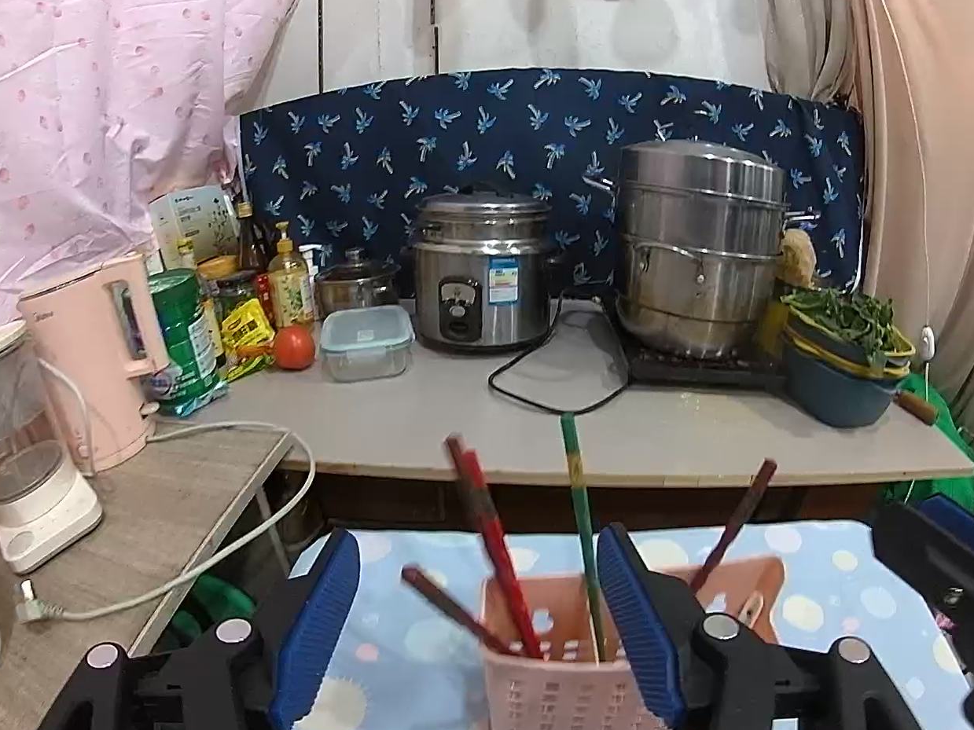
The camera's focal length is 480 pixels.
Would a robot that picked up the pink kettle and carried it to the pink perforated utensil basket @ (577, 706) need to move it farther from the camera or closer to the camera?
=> closer
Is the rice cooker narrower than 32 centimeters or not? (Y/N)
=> Y
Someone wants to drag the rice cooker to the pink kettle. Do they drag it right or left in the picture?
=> left
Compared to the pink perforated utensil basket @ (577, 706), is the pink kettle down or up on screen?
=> up
